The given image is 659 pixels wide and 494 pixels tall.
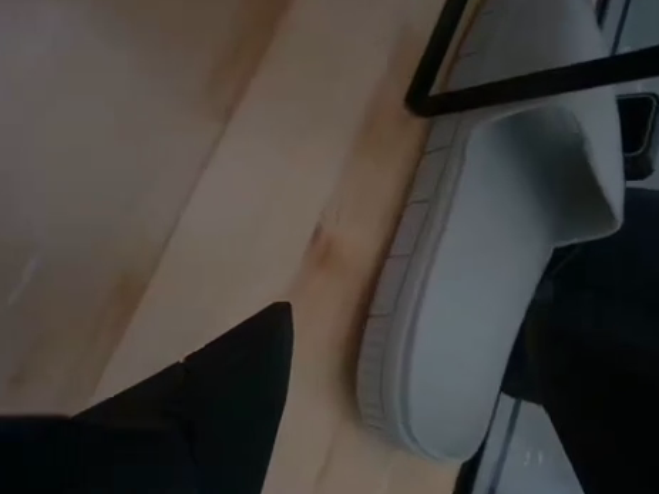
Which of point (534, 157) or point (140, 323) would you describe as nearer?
point (140, 323)

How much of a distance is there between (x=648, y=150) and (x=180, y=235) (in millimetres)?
260

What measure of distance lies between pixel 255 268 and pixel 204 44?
71mm

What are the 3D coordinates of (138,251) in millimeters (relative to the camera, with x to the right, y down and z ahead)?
(-53, 1, 134)

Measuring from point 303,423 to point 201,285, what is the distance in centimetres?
6.8

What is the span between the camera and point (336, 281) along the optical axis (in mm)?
182

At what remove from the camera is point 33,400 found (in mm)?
119

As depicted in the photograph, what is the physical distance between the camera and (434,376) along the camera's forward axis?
176 millimetres

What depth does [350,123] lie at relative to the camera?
0.18m

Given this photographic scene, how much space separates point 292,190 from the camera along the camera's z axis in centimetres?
16.6

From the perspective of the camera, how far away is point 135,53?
130mm

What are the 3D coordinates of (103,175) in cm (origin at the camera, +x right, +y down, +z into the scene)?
(-6.0, -1.9, 12.7)

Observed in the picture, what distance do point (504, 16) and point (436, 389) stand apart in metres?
0.17

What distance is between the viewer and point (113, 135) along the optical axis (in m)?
0.13

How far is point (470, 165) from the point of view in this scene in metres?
0.19

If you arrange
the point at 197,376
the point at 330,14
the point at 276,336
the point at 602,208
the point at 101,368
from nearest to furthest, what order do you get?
the point at 197,376, the point at 276,336, the point at 101,368, the point at 330,14, the point at 602,208

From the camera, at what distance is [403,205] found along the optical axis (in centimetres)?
20.4

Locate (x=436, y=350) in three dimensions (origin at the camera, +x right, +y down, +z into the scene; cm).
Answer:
(4.2, 4.1, 17.8)

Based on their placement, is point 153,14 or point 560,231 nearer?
point 153,14

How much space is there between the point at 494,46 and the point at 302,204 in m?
0.12

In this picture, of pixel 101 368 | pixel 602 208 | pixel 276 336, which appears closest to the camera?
pixel 276 336

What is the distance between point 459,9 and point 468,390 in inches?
6.95
